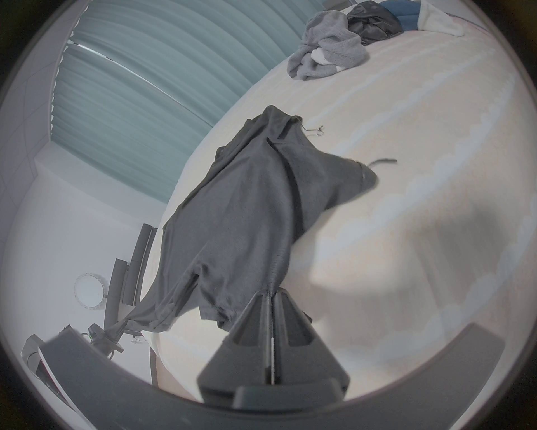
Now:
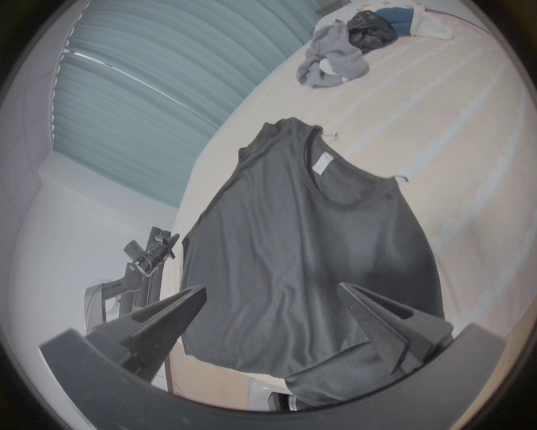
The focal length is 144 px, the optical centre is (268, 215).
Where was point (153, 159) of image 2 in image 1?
[147, 154]
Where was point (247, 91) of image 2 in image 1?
[244, 89]
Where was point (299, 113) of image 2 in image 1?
[283, 106]
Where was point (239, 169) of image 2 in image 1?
[213, 171]
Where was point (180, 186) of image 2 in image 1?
[173, 184]
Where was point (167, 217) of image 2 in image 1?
[157, 213]
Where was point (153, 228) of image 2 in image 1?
[144, 225]
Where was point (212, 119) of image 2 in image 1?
[208, 117]
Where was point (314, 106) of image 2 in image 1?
[301, 98]
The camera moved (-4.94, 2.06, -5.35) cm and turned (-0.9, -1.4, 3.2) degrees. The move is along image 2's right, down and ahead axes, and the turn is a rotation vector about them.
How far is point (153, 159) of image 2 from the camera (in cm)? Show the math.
Same point in image 1: (147, 154)
Lens distortion: too large to triangulate
Depth ≈ 150.1 cm
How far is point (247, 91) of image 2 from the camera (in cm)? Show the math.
Same point in image 1: (244, 89)
Lens distortion: too large to triangulate
Depth ≈ 110.6 cm
